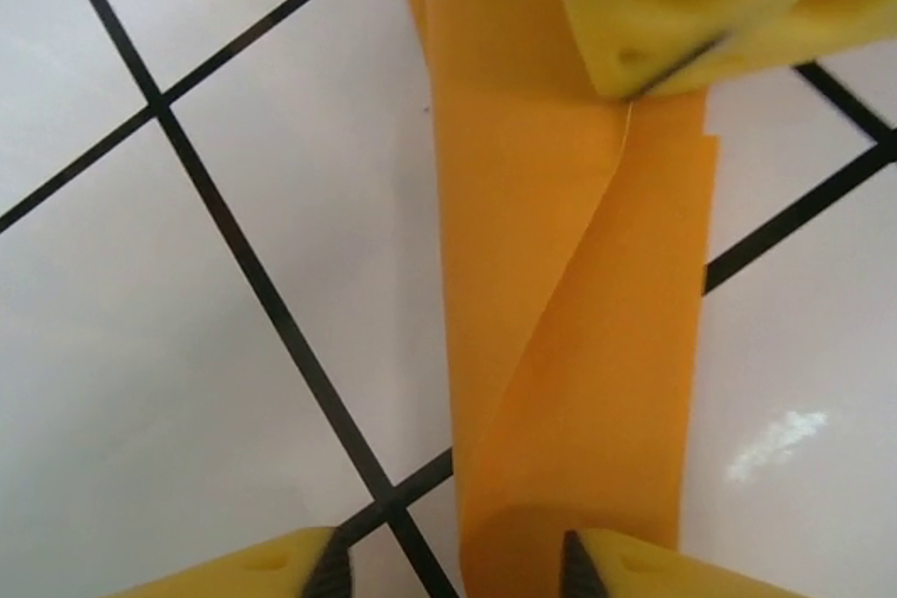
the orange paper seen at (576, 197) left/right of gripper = Right
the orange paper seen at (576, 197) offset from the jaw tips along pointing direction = 3.5 cm
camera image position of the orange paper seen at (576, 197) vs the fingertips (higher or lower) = Higher
